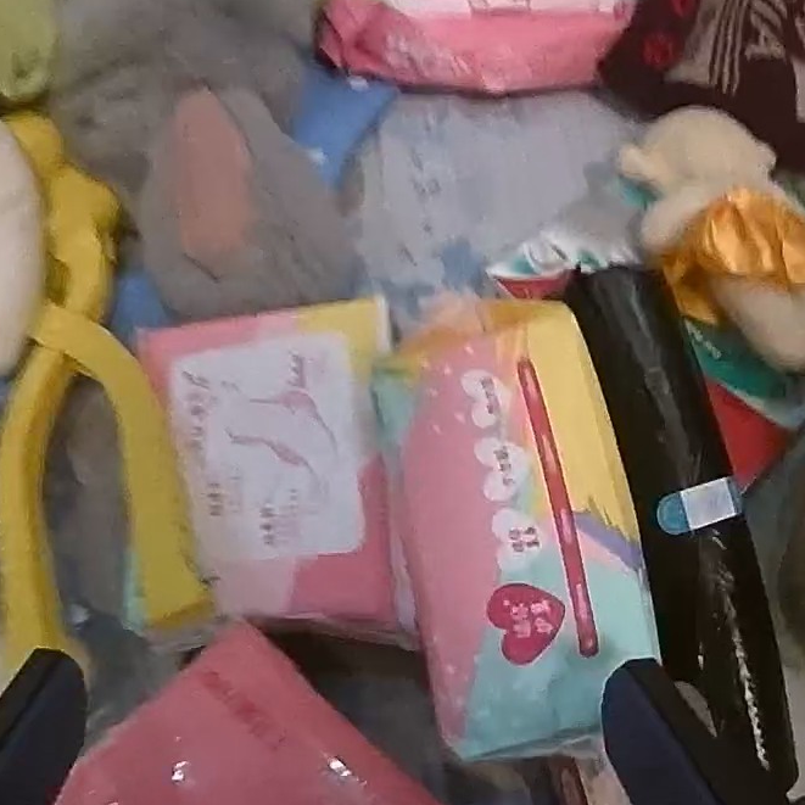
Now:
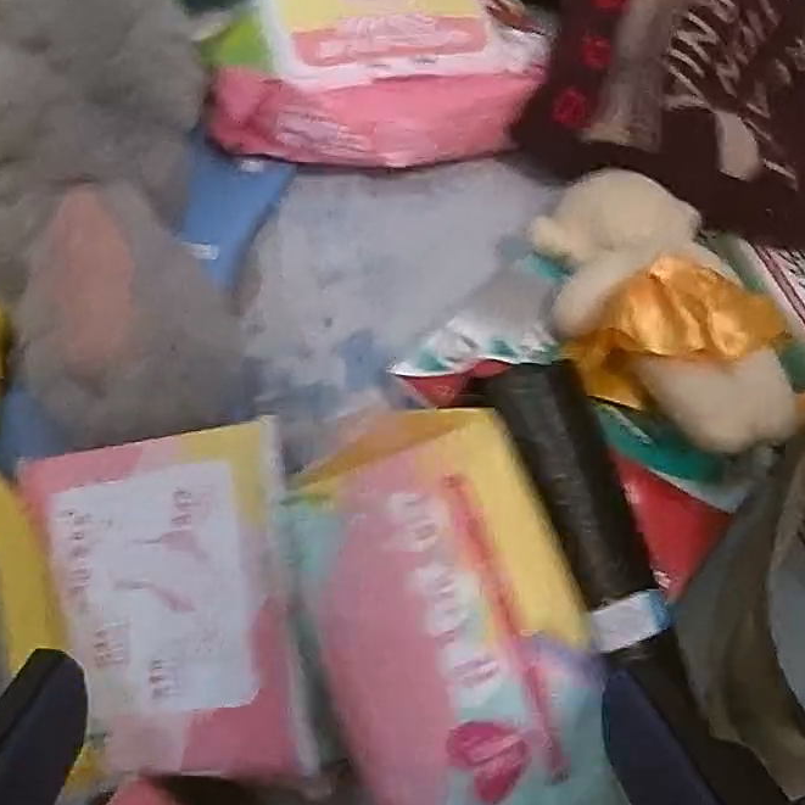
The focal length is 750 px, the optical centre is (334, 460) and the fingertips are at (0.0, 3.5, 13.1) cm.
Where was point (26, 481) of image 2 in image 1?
[146, 348]
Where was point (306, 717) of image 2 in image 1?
[401, 567]
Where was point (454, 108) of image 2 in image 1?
[549, 42]
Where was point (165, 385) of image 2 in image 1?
[278, 271]
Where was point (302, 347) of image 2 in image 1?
[403, 248]
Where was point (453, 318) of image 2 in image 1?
[545, 230]
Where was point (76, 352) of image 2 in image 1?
[194, 237]
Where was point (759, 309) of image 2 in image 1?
out of view
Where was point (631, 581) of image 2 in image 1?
[704, 471]
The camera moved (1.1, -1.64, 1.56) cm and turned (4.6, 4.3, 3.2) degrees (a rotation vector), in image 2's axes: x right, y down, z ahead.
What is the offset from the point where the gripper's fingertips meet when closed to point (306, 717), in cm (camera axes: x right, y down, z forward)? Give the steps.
In image 1: (401, 567)
Lens distortion: too large to triangulate
Estimated depth ≈ 14.8 cm
Right of the camera ≈ -0.6 cm
Down from the camera ≈ 5.3 cm
From the fingertips = (right, down, depth) - fingertips = (-0.6, 5.3, 14.8) - (0.0, 3.5, 13.1) = (-0.6, 1.8, 1.7) cm
Would closing now pinch that exact spot? no
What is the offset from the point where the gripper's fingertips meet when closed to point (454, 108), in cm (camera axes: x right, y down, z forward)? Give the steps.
In image 1: (549, 42)
Lens distortion: too large to triangulate
Estimated depth ≈ 25.5 cm
Right of the camera ≈ 4.5 cm
Down from the camera ≈ -13.1 cm
From the fingertips = (right, down, depth) - fingertips = (4.5, -13.1, 25.5) - (0.0, 3.5, 13.1) = (4.5, -16.6, 12.4) cm
Would closing now pinch that exact spot? no
